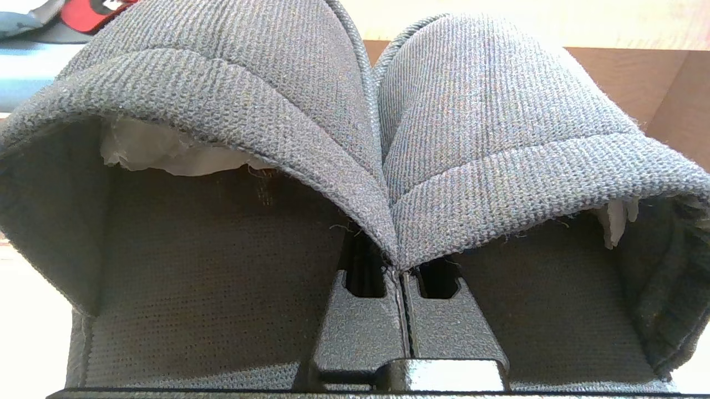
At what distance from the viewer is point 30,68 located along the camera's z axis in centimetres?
71.4

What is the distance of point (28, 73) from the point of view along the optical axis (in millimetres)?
708

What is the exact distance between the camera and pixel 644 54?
24.73 inches

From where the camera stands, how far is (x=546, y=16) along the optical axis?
0.59 m

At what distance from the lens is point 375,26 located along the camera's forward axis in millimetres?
612

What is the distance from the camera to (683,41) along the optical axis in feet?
2.02

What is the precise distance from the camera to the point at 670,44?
61.8 cm
